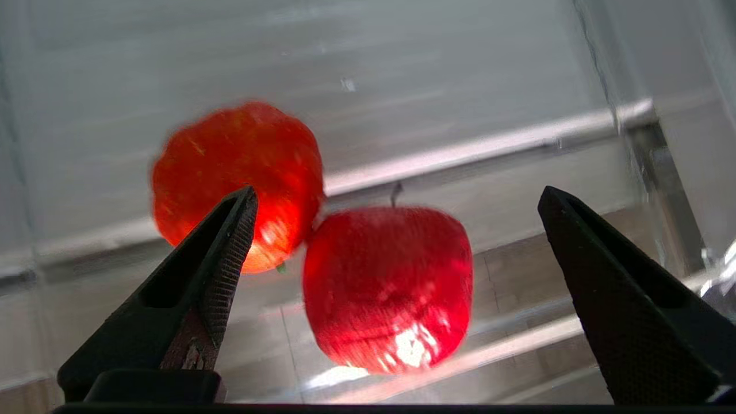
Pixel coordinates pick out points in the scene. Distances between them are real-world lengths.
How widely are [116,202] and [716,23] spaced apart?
1.208ft

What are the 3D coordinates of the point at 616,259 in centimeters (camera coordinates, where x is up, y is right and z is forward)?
(-1.2, 5.7, 8.4)

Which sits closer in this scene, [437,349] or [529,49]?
[437,349]

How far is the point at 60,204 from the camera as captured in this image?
0.217m

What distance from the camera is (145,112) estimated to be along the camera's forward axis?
0.743ft

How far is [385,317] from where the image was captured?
136 mm

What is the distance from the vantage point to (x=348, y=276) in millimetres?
142

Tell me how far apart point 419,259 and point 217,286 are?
0.076 m

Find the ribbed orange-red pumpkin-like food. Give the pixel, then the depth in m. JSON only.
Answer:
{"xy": [235, 172], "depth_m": 0.153}

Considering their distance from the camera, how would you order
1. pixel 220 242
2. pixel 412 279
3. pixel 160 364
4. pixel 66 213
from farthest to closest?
pixel 66 213
pixel 412 279
pixel 220 242
pixel 160 364

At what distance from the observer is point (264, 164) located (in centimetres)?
15.4

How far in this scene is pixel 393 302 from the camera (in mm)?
135

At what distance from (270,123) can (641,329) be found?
145 millimetres

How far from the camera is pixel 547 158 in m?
0.268

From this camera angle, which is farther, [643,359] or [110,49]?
[110,49]

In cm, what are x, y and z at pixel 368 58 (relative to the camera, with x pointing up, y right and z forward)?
(10.0, -0.1, 24.5)

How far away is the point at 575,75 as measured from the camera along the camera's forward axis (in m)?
0.250

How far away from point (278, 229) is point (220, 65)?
0.139 metres

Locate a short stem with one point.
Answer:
(395, 195)
